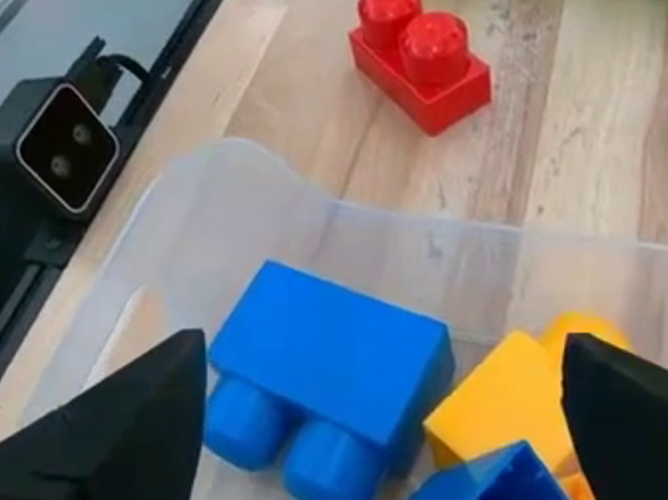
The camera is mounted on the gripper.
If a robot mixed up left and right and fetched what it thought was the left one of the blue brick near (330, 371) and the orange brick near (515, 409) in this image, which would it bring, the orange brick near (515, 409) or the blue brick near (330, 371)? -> The orange brick.
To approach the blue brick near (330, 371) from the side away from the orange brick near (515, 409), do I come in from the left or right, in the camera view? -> Left.
